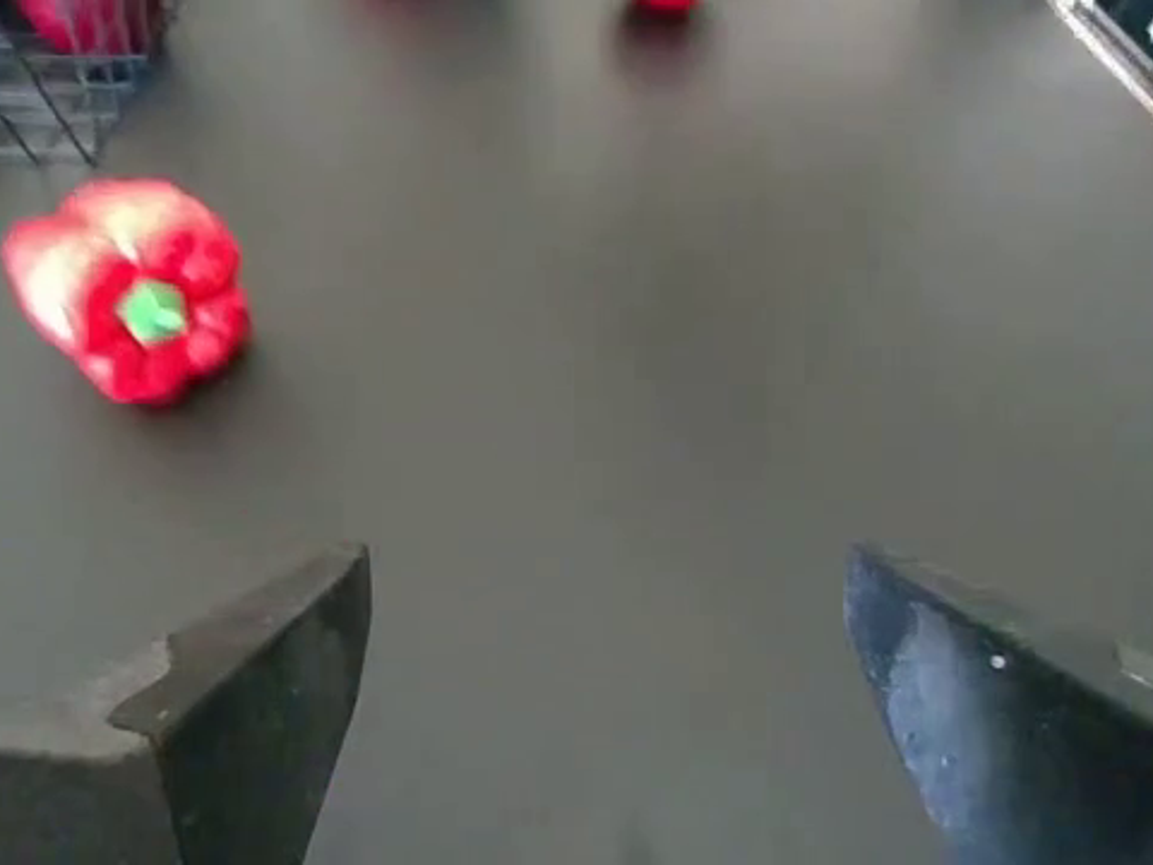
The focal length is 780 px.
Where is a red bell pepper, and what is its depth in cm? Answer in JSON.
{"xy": [121, 265], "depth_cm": 23.8}
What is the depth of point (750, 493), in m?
0.262
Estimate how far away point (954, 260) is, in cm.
33.9
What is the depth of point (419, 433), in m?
0.275
